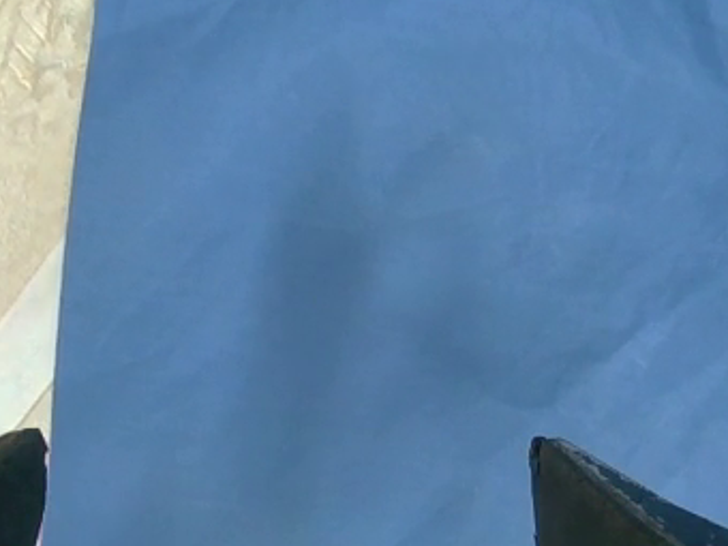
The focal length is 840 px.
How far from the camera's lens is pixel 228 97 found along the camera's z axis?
25.1 centimetres

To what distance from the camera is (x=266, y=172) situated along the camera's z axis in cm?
25.3

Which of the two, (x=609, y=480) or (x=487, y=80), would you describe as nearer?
(x=609, y=480)

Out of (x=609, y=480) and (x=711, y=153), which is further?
(x=711, y=153)

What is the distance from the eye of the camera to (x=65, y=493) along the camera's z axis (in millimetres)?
259

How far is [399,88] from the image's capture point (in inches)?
9.91

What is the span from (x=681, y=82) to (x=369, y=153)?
0.094 meters

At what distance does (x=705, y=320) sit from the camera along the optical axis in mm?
256

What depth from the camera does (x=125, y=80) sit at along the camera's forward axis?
250mm

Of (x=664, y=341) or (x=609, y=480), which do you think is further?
(x=664, y=341)

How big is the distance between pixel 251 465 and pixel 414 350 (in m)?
0.063

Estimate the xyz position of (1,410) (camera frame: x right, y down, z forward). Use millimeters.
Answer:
(-116, 44, 259)

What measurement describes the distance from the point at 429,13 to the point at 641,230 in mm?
90

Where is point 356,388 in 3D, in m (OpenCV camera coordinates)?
(-0.002, 0.036, 0.257)

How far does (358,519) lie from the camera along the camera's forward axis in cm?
25.9

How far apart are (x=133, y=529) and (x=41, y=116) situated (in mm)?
133

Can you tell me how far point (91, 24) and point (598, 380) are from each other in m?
0.189

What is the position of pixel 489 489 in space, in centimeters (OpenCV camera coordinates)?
(3.9, 6.8, 25.9)

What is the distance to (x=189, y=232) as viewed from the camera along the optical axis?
25.4 cm

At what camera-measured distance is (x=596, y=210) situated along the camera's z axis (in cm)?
25.4

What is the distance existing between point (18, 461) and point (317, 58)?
6.24 inches
